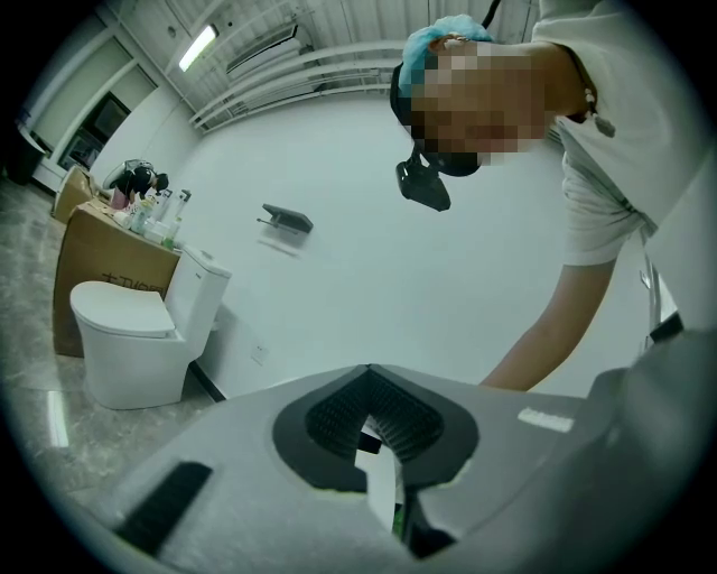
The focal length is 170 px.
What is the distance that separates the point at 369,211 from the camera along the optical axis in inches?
29.58

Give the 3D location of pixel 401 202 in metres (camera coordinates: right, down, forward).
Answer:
(0.172, -0.365, 0.734)

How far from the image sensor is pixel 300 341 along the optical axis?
65.3cm

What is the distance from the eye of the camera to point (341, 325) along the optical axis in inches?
25.24

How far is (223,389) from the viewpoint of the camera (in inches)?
25.80

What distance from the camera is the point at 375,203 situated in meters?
0.756

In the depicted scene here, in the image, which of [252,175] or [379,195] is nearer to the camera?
[379,195]

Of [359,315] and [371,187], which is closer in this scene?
[359,315]

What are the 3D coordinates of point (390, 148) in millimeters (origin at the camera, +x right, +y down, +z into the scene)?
(153, -787, 849)

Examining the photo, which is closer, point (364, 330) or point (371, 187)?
point (364, 330)

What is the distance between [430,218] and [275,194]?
0.912m

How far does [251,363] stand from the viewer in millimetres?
665

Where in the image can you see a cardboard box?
(101, 269)

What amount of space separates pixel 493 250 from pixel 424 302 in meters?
0.379

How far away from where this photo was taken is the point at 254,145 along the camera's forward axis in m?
1.220

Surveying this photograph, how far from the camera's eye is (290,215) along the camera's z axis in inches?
28.72

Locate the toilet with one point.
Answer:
(134, 348)

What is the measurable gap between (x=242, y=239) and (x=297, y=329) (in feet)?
2.182

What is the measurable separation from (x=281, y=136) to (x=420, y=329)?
1835 millimetres
